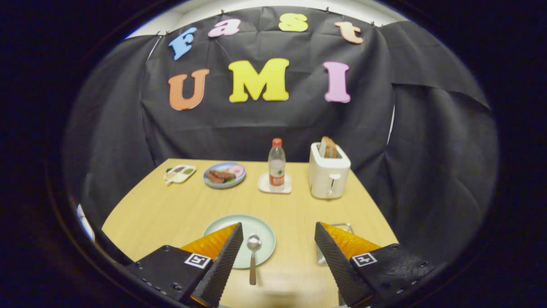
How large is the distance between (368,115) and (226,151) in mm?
939

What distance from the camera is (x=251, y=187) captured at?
22.74 inches

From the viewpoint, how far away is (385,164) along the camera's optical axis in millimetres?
792

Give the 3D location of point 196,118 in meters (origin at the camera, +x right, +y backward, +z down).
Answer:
(-0.500, -0.828, -0.268)

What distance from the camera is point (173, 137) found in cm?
86.8

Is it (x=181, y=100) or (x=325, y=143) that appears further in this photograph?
(x=181, y=100)

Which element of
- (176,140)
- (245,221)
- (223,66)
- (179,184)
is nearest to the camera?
(245,221)

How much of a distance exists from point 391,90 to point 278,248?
3.778ft

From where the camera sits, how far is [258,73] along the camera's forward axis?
0.72 meters

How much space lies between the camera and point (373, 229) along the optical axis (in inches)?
12.53

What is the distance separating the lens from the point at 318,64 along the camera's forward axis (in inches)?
26.67

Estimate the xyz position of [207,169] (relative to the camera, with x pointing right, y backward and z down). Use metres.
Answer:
(-0.320, -0.657, 0.082)

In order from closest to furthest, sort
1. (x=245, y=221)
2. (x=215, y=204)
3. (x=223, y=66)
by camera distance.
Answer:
(x=245, y=221), (x=215, y=204), (x=223, y=66)

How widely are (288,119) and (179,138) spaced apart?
75.0 cm

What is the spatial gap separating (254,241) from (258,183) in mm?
296

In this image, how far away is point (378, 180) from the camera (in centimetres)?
84.9

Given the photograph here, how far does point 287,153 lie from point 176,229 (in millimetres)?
746

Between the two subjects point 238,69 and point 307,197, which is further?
point 238,69

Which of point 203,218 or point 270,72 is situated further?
point 270,72

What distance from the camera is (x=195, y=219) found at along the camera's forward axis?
0.39 meters

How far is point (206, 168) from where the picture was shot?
0.73 metres

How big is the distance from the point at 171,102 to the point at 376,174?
1574mm

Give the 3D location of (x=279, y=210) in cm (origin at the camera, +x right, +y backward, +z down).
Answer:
(2.0, -45.0, 21.4)
